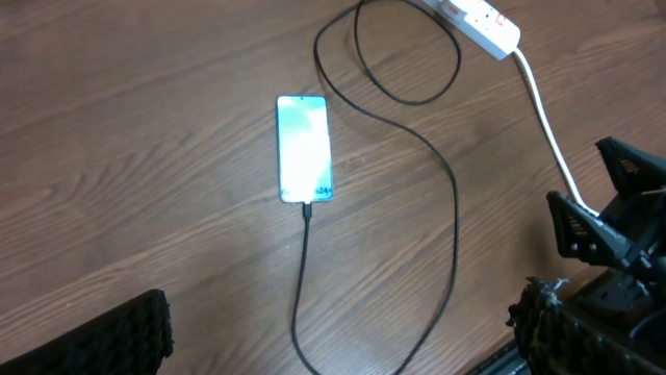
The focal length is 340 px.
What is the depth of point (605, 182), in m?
0.602
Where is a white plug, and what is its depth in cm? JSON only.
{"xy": [480, 27], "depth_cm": 57.1}
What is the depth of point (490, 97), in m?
0.583
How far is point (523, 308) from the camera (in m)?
0.095
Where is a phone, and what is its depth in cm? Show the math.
Pixel: (304, 140)
Endpoints: (302, 95), (306, 202)
Apparent size = sqrt((306 - 302)^2 + (202 - 95)^2) = 107 px
Physical size: about 16.0 cm
Distance from the camera = focal length * physical size / apparent size = 340 * 16.0 / 107 = 50.8 cm
